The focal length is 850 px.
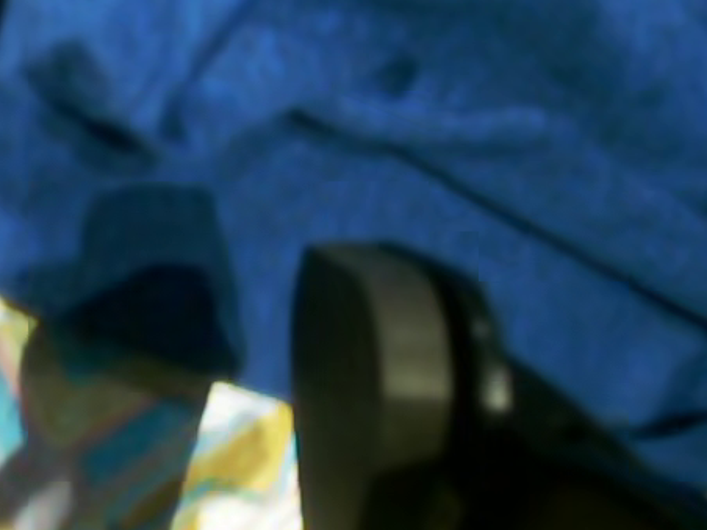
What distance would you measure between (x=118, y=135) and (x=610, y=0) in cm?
11.9

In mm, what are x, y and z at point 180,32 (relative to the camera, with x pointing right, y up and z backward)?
(-24, 32, -118)

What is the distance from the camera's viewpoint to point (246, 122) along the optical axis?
0.422 ft

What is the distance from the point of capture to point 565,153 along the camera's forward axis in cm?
17.7

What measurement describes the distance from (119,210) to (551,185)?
0.286ft

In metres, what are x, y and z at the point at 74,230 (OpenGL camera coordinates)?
(-0.039, 0.005, -0.115)

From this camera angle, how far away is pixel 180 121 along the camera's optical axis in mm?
121

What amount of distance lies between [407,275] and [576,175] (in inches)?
3.77

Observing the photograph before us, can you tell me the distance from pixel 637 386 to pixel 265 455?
0.09m

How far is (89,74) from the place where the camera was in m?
0.11

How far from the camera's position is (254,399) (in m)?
0.14

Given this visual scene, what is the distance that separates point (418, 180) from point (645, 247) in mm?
58

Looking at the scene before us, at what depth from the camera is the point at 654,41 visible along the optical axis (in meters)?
0.20

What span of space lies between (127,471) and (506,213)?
0.272 feet

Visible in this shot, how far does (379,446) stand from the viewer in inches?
3.31

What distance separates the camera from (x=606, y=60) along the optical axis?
191 millimetres

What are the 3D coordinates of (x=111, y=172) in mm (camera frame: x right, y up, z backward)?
(-33, 13, -115)

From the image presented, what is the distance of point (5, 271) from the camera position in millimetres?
112
